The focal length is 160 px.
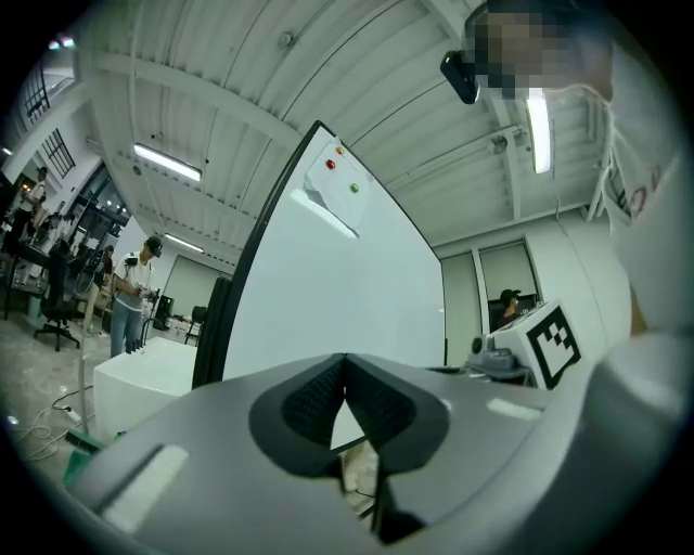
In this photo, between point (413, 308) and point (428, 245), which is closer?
point (413, 308)

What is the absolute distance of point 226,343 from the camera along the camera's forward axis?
182mm

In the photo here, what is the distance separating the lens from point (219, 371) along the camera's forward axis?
166mm

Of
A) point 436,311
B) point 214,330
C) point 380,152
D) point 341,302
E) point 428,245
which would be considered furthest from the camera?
point 380,152

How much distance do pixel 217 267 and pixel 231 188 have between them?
442.4 centimetres

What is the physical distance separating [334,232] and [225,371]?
33.4cm

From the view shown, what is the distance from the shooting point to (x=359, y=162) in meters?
0.528

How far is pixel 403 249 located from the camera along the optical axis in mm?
647

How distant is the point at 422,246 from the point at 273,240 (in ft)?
2.655

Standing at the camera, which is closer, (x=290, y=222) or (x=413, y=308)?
(x=290, y=222)

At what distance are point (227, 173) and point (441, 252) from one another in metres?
3.450

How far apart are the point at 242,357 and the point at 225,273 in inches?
273.62

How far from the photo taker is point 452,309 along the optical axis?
213.2cm

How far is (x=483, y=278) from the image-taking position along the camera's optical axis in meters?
1.922

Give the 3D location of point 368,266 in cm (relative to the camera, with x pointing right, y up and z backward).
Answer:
(6.0, 2.9, -44.7)

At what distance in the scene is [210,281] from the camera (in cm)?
499.1

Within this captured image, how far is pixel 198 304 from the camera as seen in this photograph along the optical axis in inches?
175.60

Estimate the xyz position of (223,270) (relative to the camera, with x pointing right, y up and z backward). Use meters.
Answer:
(-4.597, 0.233, -5.312)

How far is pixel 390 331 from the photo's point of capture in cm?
47.9

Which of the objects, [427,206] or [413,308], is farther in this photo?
[427,206]

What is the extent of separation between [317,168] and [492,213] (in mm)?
2619

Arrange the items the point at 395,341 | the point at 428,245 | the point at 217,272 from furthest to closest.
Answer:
1. the point at 217,272
2. the point at 428,245
3. the point at 395,341

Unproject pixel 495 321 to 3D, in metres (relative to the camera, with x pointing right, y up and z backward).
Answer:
(1.950, -0.590, -1.676)
